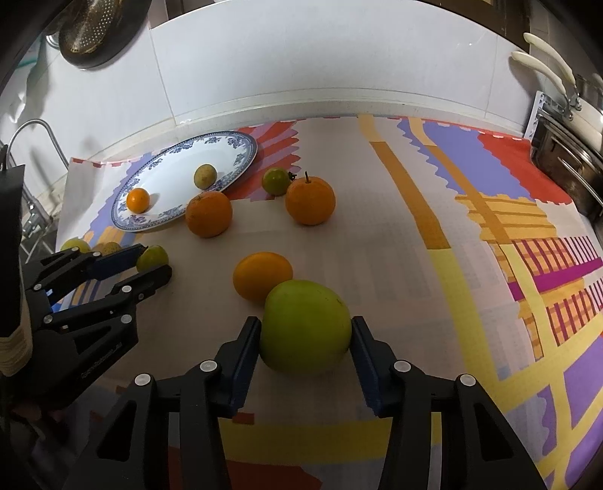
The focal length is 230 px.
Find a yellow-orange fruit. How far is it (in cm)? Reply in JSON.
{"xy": [262, 276], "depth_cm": 13.0}
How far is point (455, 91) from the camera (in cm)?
25.9
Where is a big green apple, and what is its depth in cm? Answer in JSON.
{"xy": [305, 326], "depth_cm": 9.1}
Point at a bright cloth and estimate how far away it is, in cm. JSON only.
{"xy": [377, 188], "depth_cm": 21.2}
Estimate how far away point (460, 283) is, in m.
0.143
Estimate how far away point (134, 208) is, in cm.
21.1
